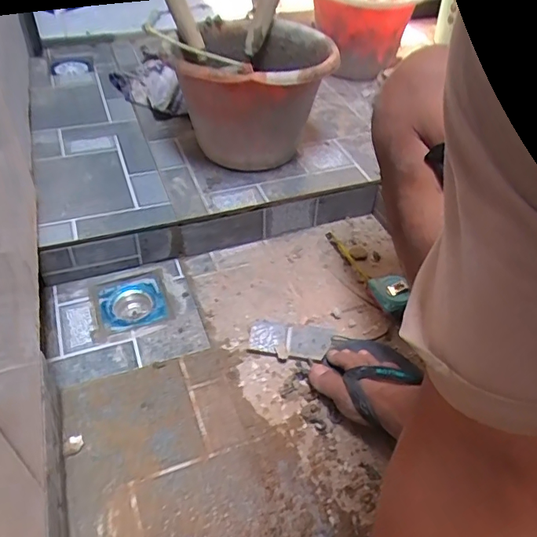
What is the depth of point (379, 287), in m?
0.803
